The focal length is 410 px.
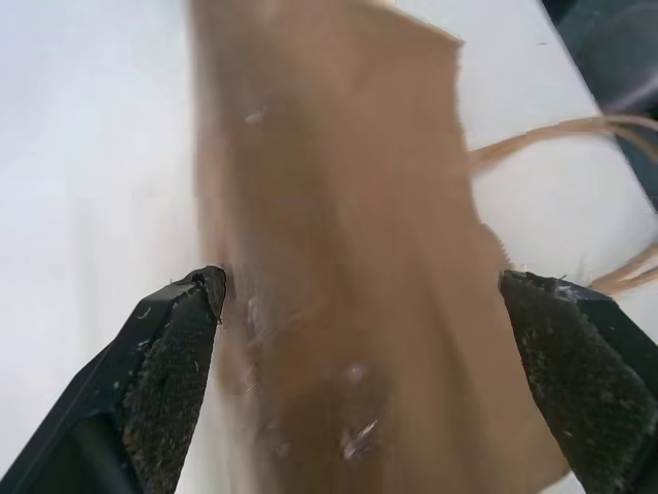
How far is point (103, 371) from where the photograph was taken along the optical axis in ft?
0.202

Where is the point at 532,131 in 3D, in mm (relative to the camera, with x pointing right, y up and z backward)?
(111, 67, -219)

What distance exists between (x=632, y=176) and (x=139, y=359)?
24.4 cm

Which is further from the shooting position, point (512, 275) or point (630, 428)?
point (512, 275)

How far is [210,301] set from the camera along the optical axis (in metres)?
0.094

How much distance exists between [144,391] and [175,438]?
0.045 feet

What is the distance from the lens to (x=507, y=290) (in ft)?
0.327

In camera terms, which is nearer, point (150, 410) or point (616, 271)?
point (150, 410)

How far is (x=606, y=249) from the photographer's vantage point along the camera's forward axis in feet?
0.648

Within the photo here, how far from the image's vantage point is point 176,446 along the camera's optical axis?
0.071 meters

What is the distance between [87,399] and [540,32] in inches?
11.28

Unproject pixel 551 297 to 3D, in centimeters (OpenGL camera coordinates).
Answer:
(4.5, -0.9, -8.1)

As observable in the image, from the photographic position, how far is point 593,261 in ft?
0.643

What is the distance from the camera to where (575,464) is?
0.071 metres

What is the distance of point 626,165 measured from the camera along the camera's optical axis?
209 mm

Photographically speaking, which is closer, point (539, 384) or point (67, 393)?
point (67, 393)

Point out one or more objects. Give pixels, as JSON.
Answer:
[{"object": "bag", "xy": [338, 256]}]

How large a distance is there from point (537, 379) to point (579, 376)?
0.042 feet
